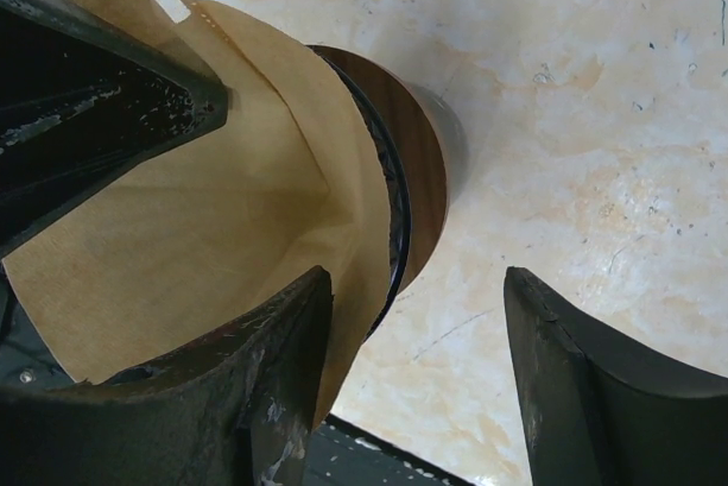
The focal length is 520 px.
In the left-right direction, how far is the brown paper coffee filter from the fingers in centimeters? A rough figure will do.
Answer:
5 centimetres to the left
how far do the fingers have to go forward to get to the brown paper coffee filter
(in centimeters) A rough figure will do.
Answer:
roughly 2 centimetres
